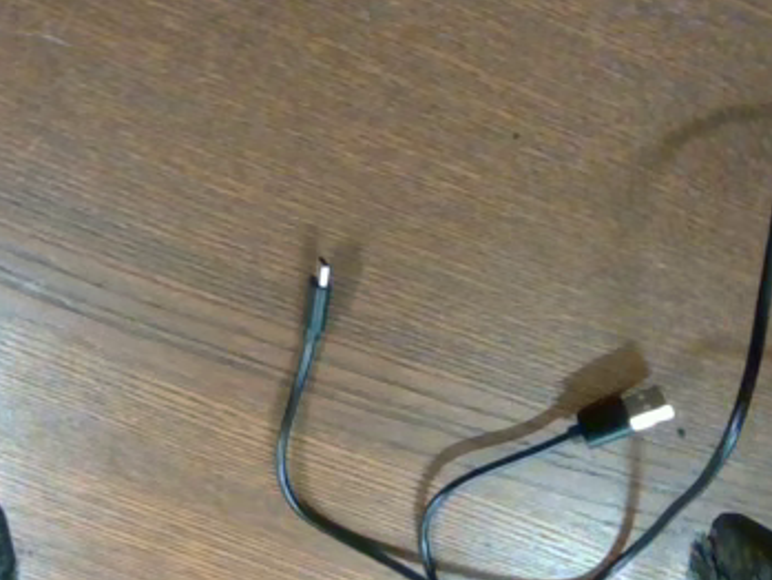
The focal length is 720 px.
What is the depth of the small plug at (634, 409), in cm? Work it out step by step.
Actual size ≈ 3.0 cm
Endpoints: (581, 430), (664, 399)
Apparent size = sqrt((664 - 581)^2 + (430 - 399)^2) = 89 px
Depth = focal length * actual size / apparent size = 720 * 3.0 / 89 = 24.3 cm
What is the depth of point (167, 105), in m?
0.224
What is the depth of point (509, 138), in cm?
22.4
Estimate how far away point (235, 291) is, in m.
0.237
